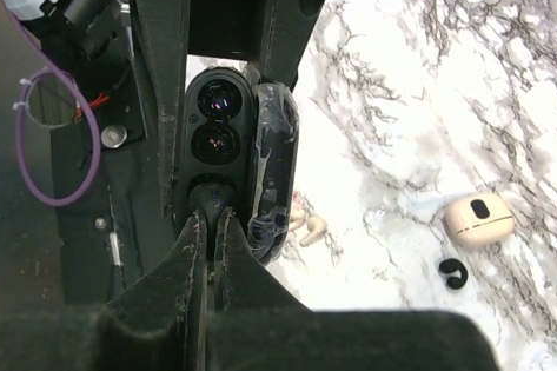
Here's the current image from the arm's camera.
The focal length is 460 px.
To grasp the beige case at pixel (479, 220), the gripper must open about 5.4 centimetres.
